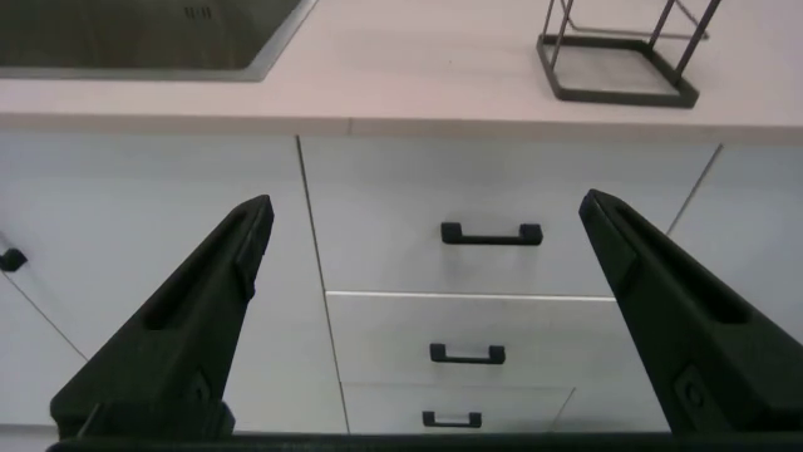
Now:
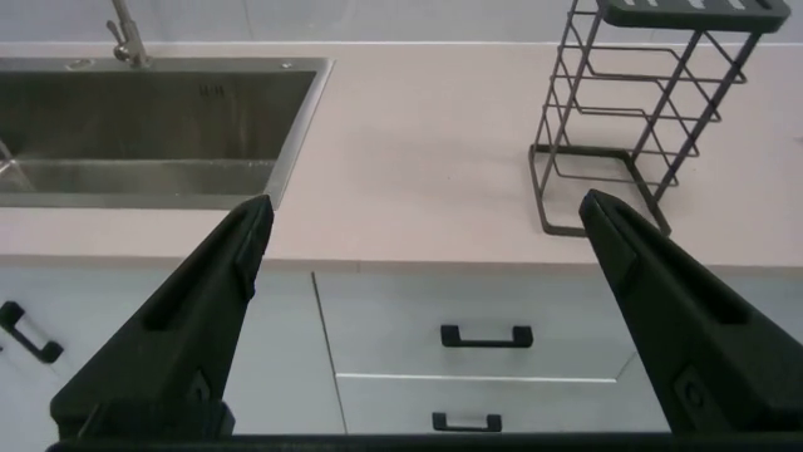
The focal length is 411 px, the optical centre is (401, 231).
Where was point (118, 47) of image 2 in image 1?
out of view
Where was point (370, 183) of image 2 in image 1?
[365, 63]
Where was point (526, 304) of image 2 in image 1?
[535, 189]
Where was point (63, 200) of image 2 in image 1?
[23, 71]
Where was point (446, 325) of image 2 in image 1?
[447, 223]
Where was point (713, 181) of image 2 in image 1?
[736, 69]
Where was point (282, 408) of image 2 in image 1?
[268, 338]
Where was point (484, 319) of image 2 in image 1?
[489, 210]
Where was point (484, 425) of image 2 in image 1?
[487, 356]
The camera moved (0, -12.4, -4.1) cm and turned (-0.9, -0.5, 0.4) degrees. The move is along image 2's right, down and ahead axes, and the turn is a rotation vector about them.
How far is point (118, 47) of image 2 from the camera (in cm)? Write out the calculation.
Same point in image 1: out of view, so can't triangulate
Depth by eye ~ 66.3 cm
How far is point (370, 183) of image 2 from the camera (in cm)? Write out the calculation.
Same point in image 1: (365, 63)
Lens distortion: small
With the camera's turn undone = (365, 63) rotated by (0.9, 0.5, -0.4) degrees = (367, 56)
Shift in y = 56 - 183 = -127 px
Pixels from centre = 56 - 231 = -175 px
Depth = (focal length * move down - pixels from centre * move ahead) / shift = (411 * (-12.4) - (-175) * (-4.1)) / (-127) = (-5096.4 - 717.5) / (-127) = -5813.9 / (-127) = 45.8 cm
